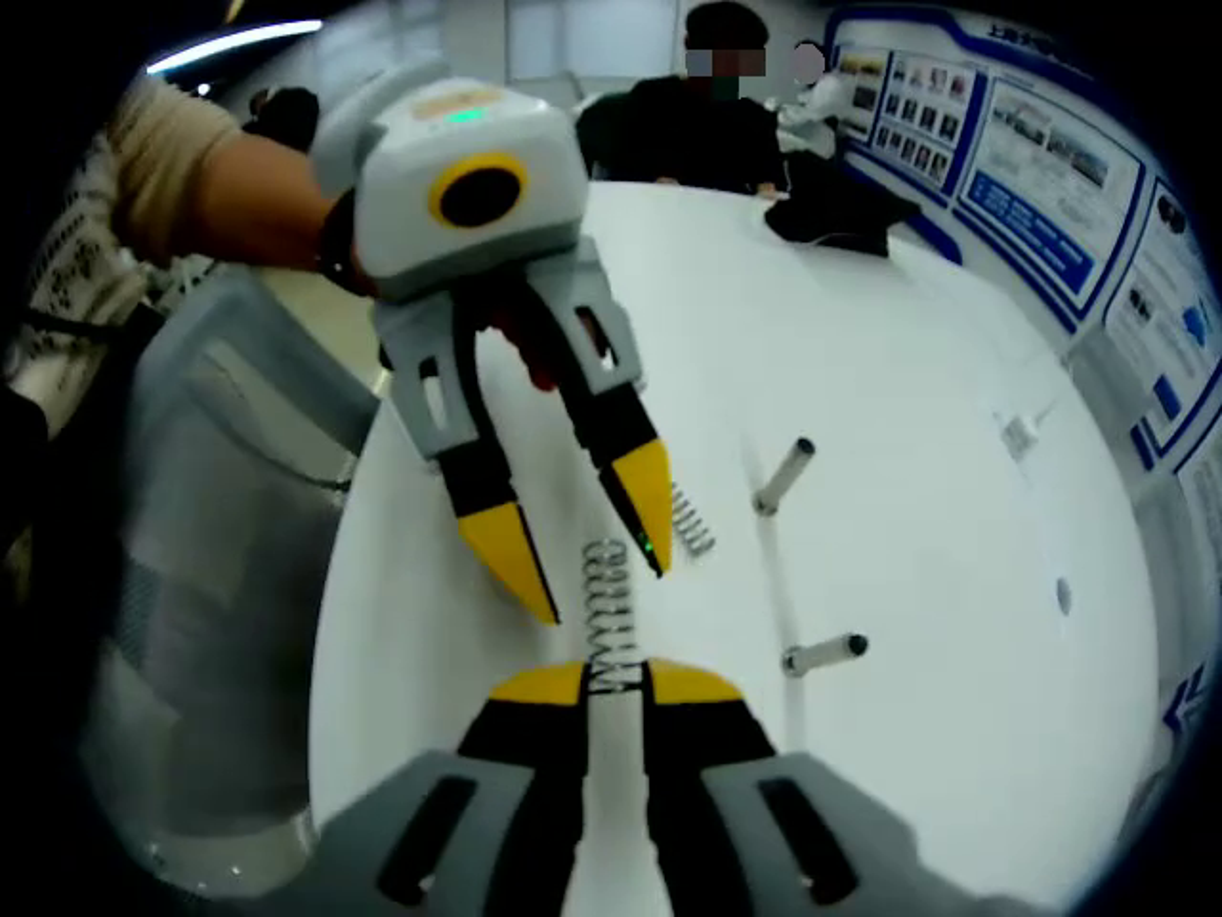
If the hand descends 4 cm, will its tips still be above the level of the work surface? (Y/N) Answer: Y
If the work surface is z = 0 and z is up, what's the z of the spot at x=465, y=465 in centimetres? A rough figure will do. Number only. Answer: 9
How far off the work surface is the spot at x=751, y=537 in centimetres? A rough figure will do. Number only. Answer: 0
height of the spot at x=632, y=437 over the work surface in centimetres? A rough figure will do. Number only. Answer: 9
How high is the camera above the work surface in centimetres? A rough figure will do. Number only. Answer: 19
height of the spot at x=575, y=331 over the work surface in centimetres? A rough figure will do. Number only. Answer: 11
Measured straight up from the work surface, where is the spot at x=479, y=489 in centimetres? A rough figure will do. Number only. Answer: 9
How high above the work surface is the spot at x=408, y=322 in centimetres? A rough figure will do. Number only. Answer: 12
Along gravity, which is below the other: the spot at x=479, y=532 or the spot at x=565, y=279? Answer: spot at x=479, y=532
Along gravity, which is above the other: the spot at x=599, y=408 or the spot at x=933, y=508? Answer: spot at x=599, y=408
